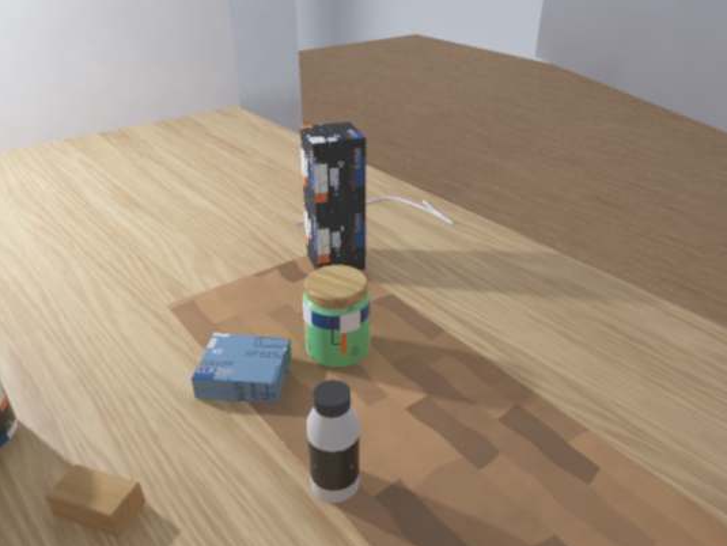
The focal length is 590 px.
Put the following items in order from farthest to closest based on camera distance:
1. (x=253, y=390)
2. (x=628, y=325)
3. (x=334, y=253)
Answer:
(x=334, y=253)
(x=628, y=325)
(x=253, y=390)

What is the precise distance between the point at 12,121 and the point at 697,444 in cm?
131.0

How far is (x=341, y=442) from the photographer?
1.545 feet

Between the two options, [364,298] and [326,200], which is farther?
[326,200]

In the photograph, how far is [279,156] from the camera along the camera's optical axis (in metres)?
1.213

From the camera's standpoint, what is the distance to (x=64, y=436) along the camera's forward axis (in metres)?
0.576

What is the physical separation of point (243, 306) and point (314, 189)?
174mm

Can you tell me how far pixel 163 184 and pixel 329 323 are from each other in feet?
2.016

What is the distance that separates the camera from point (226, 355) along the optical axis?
0.632m

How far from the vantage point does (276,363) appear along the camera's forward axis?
62.1 centimetres

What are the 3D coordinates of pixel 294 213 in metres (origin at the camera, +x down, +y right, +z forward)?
(-0.099, -0.116, 0.990)

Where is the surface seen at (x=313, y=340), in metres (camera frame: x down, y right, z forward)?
(0.073, -0.055, 0.643)

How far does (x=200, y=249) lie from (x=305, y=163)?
8.94 inches

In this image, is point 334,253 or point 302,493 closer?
point 302,493

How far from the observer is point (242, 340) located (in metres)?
0.654

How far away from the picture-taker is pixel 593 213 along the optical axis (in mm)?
2645

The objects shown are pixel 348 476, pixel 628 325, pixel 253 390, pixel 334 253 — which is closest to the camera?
pixel 348 476

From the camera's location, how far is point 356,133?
745 mm

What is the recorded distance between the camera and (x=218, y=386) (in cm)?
60.4

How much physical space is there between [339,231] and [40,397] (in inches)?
15.38

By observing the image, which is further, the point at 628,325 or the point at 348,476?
the point at 628,325

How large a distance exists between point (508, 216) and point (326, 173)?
6.583ft

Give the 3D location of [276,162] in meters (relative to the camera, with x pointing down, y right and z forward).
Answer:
(-0.222, -0.174, 1.188)
